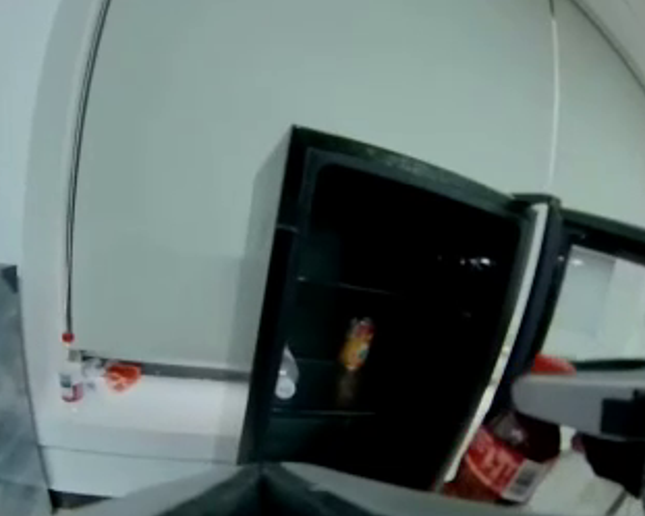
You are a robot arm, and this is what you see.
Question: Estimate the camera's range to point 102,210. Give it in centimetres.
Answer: 73.9 cm

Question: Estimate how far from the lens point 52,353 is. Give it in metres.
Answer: 0.620 m

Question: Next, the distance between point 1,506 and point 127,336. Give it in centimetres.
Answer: 58.8 cm

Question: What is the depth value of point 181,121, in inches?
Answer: 31.0 in

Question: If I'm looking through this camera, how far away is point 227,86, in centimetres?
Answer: 81.7 cm

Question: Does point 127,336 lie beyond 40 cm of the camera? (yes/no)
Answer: Yes

